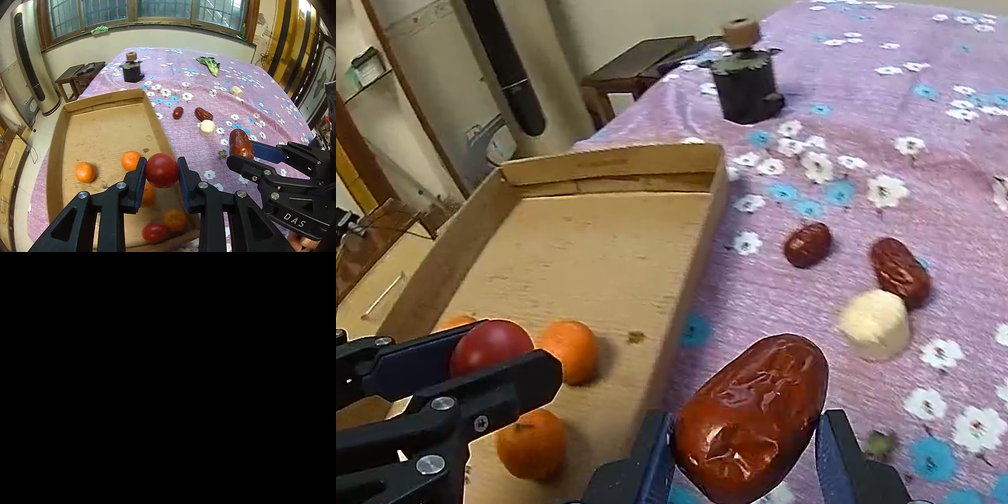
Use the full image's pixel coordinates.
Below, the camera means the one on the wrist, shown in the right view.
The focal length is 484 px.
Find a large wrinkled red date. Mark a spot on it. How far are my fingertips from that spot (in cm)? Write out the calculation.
Where the fingertips would meet: pixel (746, 431), depth ≈ 12.9 cm
Large wrinkled red date: pixel (752, 419), depth ≈ 10.7 cm
Forward = object depth − fingertip depth = 10.7 − 12.9 = -2.2 cm
Right of the fingertips ≈ 0.1 cm
Down from the fingertips ≈ -0.9 cm
Total distance = √(forward² + right² + down²) = √((-2.2)² + 0.1² + (-0.9)²) = 2.4 cm
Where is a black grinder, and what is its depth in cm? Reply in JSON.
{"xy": [748, 84], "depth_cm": 39.0}
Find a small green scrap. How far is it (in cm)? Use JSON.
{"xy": [879, 445], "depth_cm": 19.9}
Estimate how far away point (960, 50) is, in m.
0.46
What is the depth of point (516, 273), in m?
0.32
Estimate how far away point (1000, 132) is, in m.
0.34
